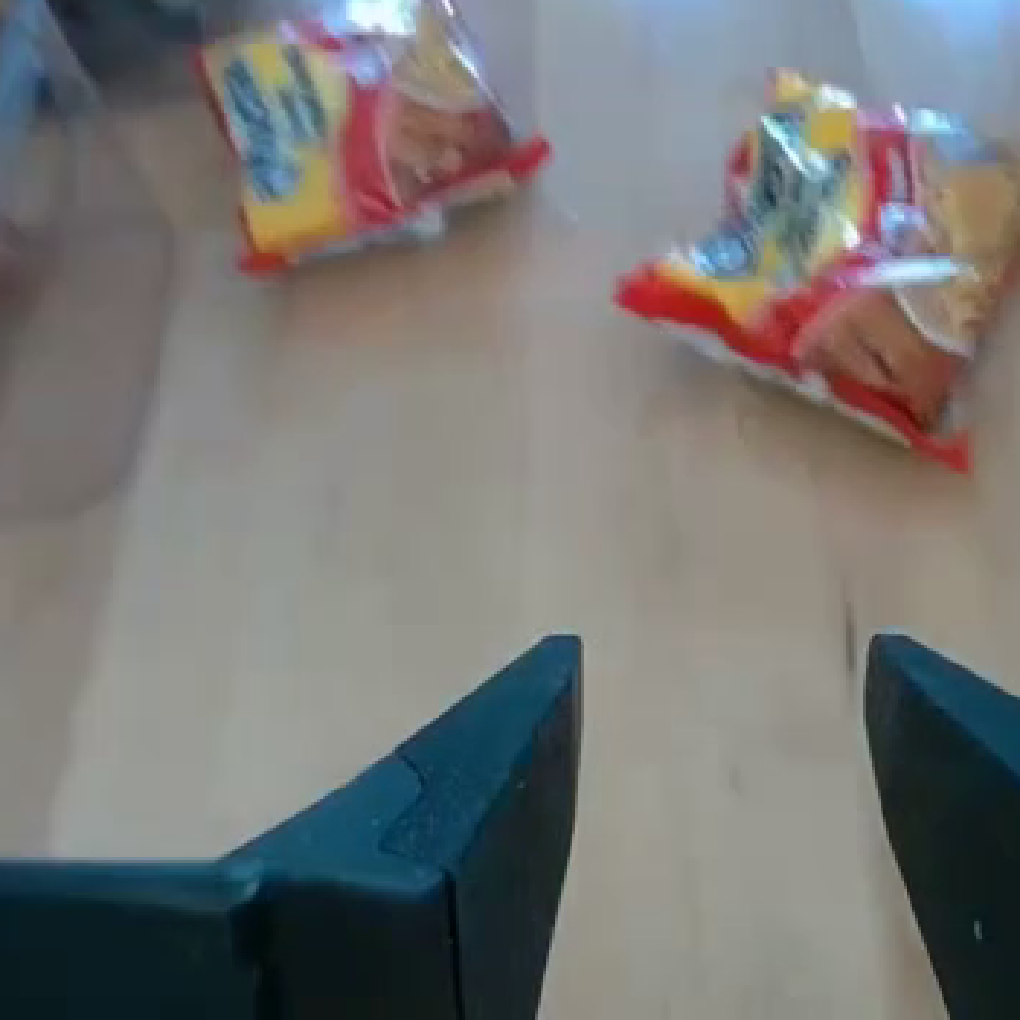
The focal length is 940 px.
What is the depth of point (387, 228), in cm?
35.4
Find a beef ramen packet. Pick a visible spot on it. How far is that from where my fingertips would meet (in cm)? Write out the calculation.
Where the fingertips would meet: at (720, 671), depth ~ 11.0 cm
Beef ramen packet: at (376, 138), depth ~ 35.0 cm
Ahead = object depth - fingertip depth = 35.0 - 11.0 = 24.0 cm
Right of the fingertips ~ -10.6 cm
Down from the fingertips ~ -15.7 cm
Total distance = sqrt(ahead**2 + right**2 + down**2) = sqrt(24.0**2 + (-10.6)**2 + (-15.7)**2) = 30.6 cm
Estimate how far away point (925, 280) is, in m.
0.30
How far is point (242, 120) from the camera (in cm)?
37.0
